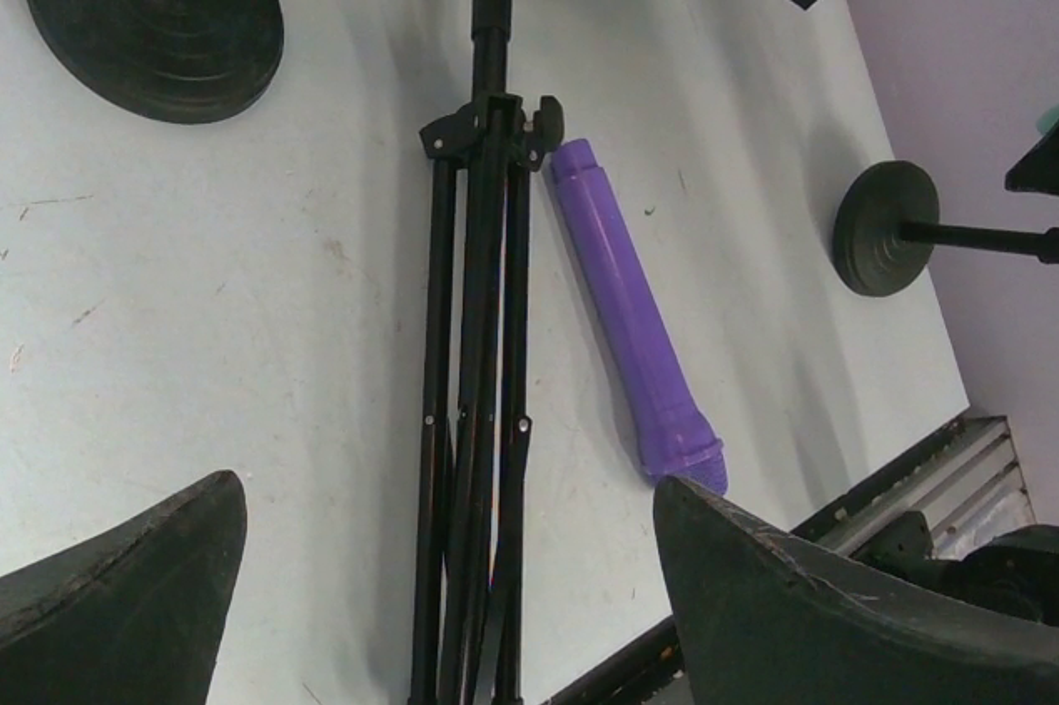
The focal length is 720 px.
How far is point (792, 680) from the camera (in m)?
0.09
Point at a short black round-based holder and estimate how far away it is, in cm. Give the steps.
Location: (174, 57)
Edges: (60, 61), (279, 61)
Size in pixels = 279 − 60 = 219 px
Real size ≈ 9.6 cm
Depth = focal length × real size ÷ size in pixels = 720 × 9.6 ÷ 219 = 31.6 cm
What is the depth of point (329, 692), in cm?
33.3
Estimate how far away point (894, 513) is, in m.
0.60
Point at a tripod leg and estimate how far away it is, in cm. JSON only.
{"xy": [435, 471], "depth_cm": 35.2}
